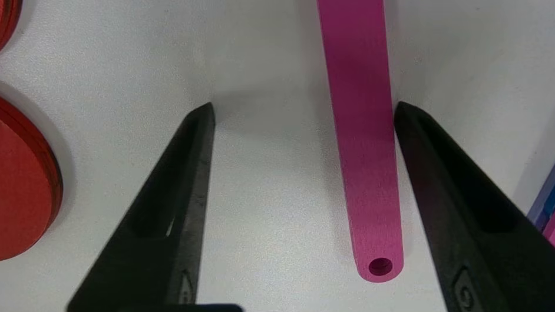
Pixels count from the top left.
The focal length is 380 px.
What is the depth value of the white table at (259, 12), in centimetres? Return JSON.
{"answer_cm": 10.9}
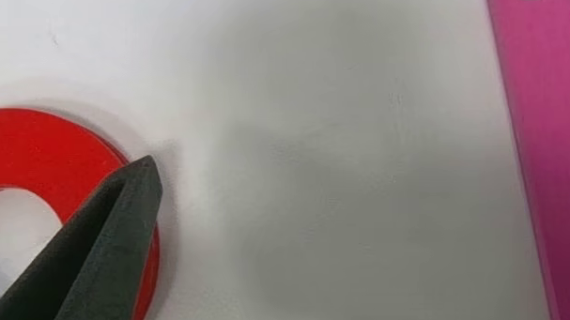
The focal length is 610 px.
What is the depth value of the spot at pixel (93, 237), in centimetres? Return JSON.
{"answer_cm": 10.0}
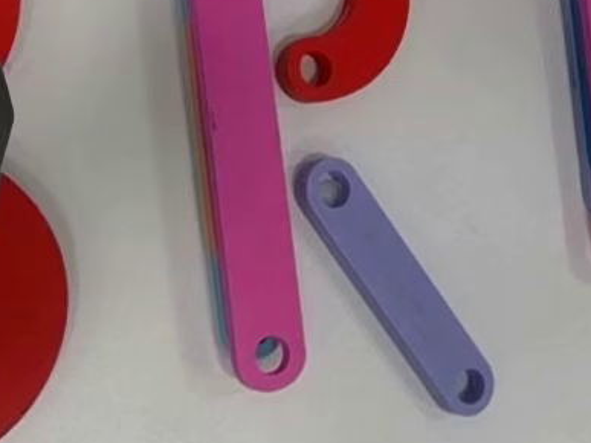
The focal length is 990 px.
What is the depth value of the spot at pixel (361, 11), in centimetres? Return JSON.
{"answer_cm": 27.7}
